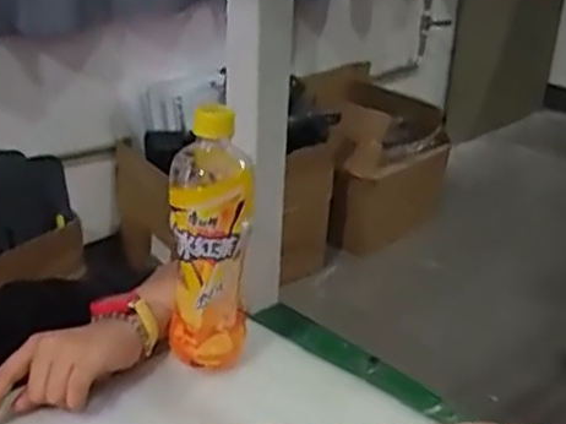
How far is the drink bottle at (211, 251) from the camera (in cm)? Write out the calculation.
Edge pixels: (211, 103), (211, 368)
Physical size ≈ 21.7 cm
Apparent size = 368 - 103 = 265 px
Focal length ≈ 730 px
Depth = focal length * physical size / apparent size = 730 * 21.7 / 265 = 59.8 cm
